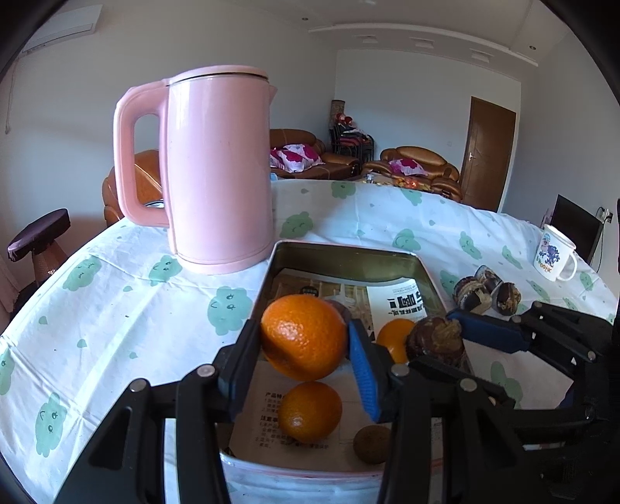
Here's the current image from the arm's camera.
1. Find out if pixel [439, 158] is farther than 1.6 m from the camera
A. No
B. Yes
B
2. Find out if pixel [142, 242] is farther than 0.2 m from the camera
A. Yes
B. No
A
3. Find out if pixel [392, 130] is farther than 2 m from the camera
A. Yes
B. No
A
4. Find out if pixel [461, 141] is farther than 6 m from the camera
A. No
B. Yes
A
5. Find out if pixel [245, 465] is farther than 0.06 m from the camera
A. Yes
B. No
A
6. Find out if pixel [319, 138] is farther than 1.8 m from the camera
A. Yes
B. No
A
